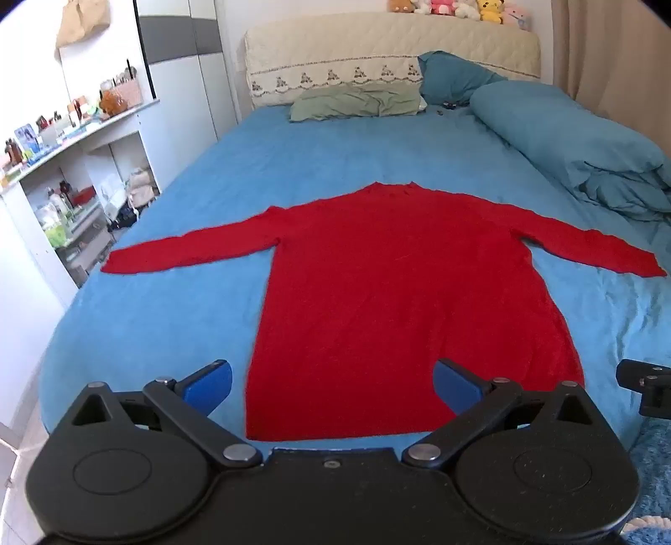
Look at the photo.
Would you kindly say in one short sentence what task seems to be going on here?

It looks like a garment laid out flat on a bed is about to be folded.

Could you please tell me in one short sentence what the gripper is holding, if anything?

The gripper does not appear to be holding anything.

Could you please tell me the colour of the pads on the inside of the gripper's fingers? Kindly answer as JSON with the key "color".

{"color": "blue"}

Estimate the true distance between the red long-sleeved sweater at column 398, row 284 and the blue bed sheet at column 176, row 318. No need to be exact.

34 cm

